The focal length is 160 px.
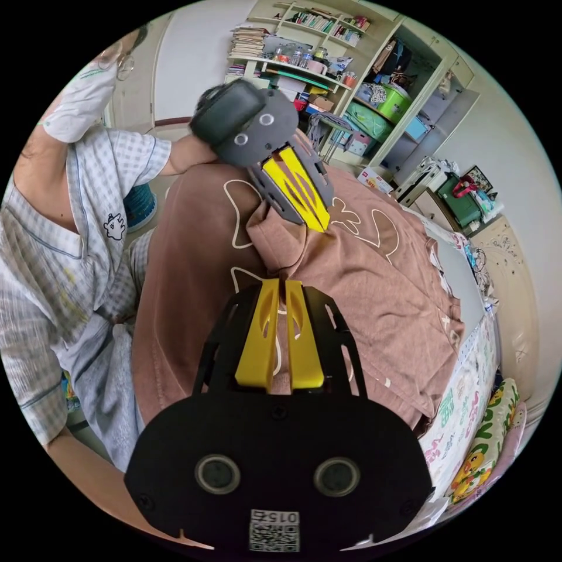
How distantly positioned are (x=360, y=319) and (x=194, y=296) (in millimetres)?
196

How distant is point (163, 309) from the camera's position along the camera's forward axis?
0.450 ft

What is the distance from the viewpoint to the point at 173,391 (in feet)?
0.37

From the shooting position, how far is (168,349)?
0.12 metres

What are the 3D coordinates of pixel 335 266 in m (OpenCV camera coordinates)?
(0.073, -0.024, 0.211)

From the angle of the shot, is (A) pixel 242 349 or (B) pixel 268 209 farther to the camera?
(B) pixel 268 209

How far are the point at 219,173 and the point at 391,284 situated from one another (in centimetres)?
34.6

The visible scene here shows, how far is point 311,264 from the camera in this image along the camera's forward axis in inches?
7.69

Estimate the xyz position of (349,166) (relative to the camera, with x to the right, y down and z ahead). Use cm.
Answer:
(85.1, -144.9, 163.2)

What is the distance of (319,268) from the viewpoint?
0.649ft

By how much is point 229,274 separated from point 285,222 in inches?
3.43

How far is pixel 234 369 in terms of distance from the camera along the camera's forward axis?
6.2cm

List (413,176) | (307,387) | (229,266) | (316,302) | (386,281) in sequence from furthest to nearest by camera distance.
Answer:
(413,176) → (386,281) → (229,266) → (316,302) → (307,387)

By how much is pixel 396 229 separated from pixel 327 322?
414mm

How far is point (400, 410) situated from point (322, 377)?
247 mm

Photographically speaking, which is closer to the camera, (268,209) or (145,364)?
(145,364)

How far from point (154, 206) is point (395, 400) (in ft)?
3.70

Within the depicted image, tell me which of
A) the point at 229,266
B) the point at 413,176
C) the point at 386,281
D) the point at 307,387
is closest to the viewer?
the point at 307,387

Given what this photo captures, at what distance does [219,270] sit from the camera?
16.9 centimetres

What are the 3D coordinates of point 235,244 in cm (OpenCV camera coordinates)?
(-5.3, -4.6, 18.6)

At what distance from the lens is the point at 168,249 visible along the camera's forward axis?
0.533 feet

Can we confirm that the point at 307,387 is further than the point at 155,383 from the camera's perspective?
No

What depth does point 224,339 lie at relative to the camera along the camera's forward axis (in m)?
0.07
